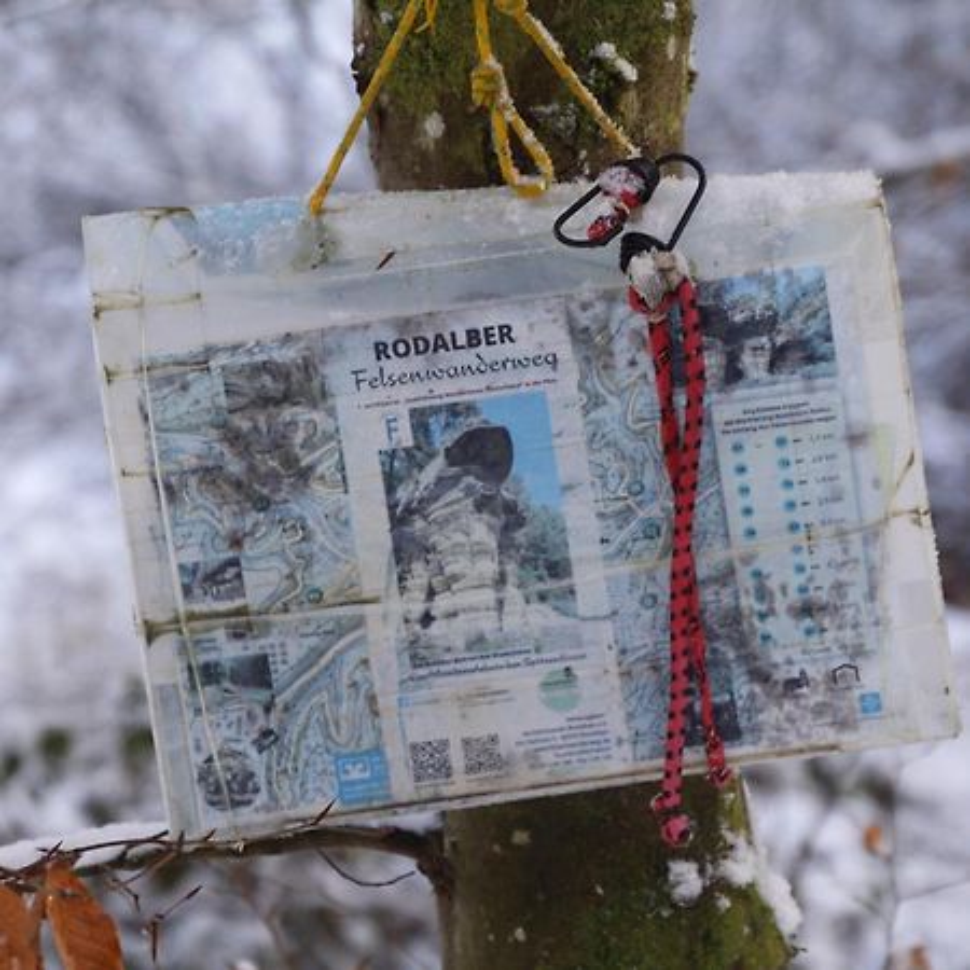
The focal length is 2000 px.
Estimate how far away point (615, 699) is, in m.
0.84
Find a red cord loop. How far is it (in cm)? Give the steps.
Position in the image: (684, 483)
Endpoints: (667, 255), (688, 837)
Apparent size = √((688 - 667)² + (837 - 255)²) = 582 px
Real size ≈ 23.9 cm
Depth = focal length · real size / apparent size = 2000 · 23.9 / 582 = 82.1 cm
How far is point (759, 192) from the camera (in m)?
0.83
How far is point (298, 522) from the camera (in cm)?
83.6
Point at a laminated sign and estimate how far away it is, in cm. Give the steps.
Position in the image: (505, 499)
Endpoints: (123, 499), (925, 499)
Apparent size = 925 - 123 = 802 px
Real size ≈ 33.6 cm
Depth = focal length · real size / apparent size = 2000 · 33.6 / 802 = 83.8 cm
